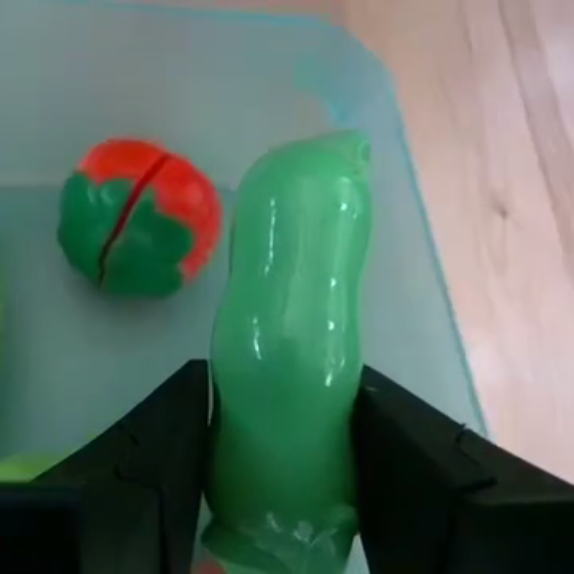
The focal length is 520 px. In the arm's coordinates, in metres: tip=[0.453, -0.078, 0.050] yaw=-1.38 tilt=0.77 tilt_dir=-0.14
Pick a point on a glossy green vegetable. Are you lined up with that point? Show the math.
Glossy green vegetable: at (287, 287)
Where the gripper would land if lowered vertically: (269, 382)
Offset right in the picture: about -0.008 m (measured in the arm's xy plane; from this camera angle, the point appears right of the landing spot)
Offset up in the picture: about 0.010 m
Picture right, in the arm's axes = (cos(yaw), sin(yaw)) = (cos(-1.38), sin(-1.38)) = (0.190, -0.982)
Picture up, in the arm's axes = (-sin(yaw), cos(yaw)) = (0.982, 0.190)
Move = offset right * picture right + offset up * picture up = -0.008 * (0.190, -0.982) + 0.010 * (0.982, 0.190) = (0.008, 0.010) m
Target = tip + move = (0.453, -0.078) + (0.008, 0.010) = (0.461, -0.068) m
Length of the move = sqrt(0.008^2 + 0.010^2) = 0.013 m
Lined up (within 0.02 m)? 0.013 < 0.02, so yes
